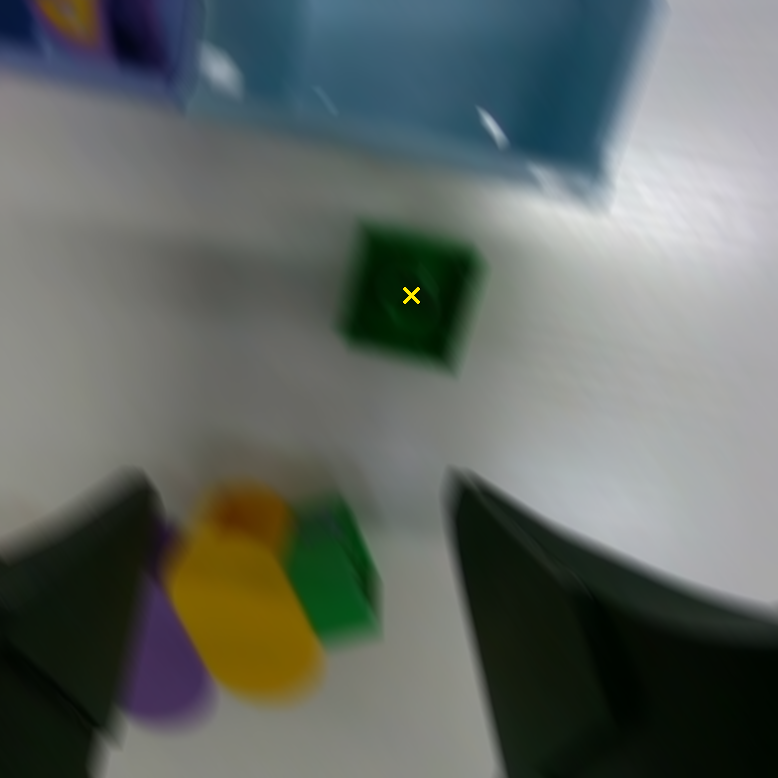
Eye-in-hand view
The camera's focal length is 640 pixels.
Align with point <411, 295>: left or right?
right
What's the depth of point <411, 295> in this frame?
about 0.169 meters
